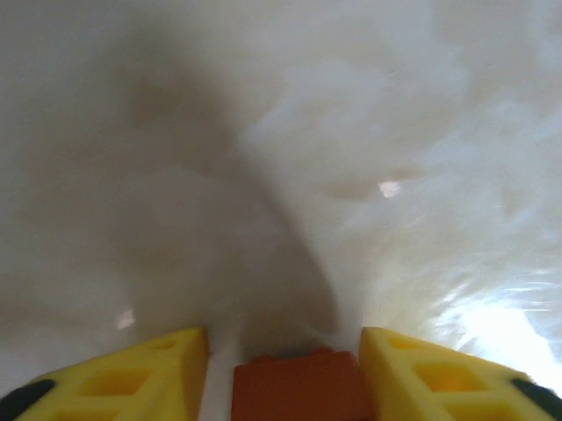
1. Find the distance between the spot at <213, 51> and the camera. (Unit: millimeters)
66mm
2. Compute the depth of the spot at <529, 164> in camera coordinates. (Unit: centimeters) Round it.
8cm
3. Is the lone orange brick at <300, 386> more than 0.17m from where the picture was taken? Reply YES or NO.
NO
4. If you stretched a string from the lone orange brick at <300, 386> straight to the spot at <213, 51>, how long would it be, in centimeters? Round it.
7cm
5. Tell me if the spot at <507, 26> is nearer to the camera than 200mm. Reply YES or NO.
YES
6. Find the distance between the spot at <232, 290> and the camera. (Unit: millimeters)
86mm
